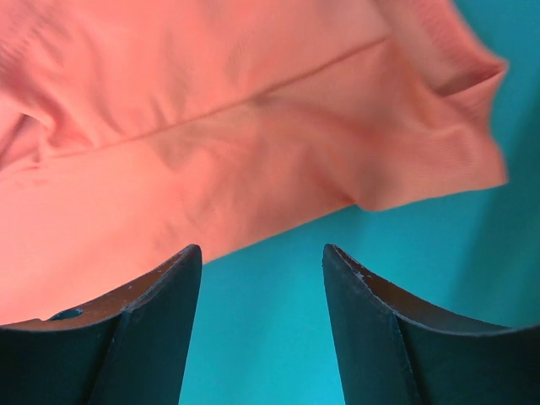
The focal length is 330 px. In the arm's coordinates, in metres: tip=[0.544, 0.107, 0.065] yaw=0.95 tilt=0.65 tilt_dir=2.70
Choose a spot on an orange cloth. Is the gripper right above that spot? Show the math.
Orange cloth: pixel (167, 124)
Spot straight below the gripper: (271, 226)
Offset right in the image ≈ -0.057 m
Offset up in the image ≈ 0.054 m
Image right, in the arm's axes = (cos(yaw), sin(yaw)) = (cos(0.95), sin(0.95)) = (0.582, 0.813)
Image up, in the arm's axes = (-sin(yaw), cos(yaw)) = (-0.813, 0.582)
Move = offset right * image right + offset up * image up = -0.057 * (0.582, 0.813) + 0.054 * (-0.813, 0.582) = (-0.077, -0.015) m
New position = tip + move = (0.544, 0.107) + (-0.077, -0.015) = (0.467, 0.092) m
Length of the move = sqrt((-0.077)^2 + (-0.015)^2) = 0.078 m
Lined up (within 0.02 m)? 0.078 >= 0.02, so no
